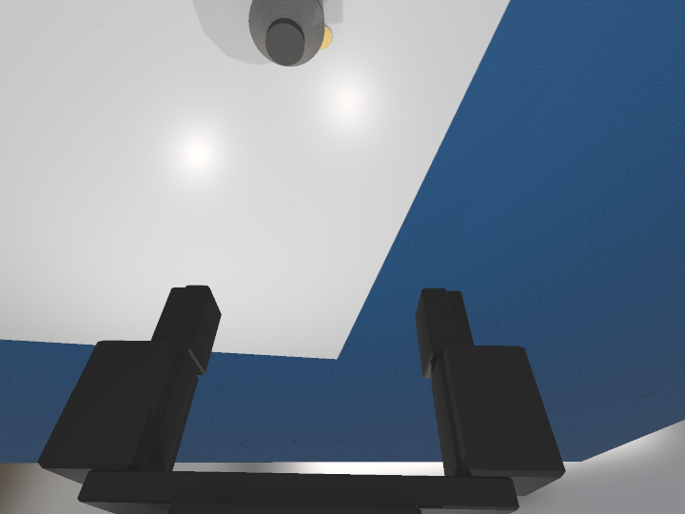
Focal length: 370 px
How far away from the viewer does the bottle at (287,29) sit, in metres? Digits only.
0.28
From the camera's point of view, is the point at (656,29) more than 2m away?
nope
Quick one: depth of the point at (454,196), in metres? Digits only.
1.51
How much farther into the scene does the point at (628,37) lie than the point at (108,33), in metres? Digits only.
0.71
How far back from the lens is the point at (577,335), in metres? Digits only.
2.43
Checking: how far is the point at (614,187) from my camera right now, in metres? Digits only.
1.53
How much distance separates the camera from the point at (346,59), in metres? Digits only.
0.43
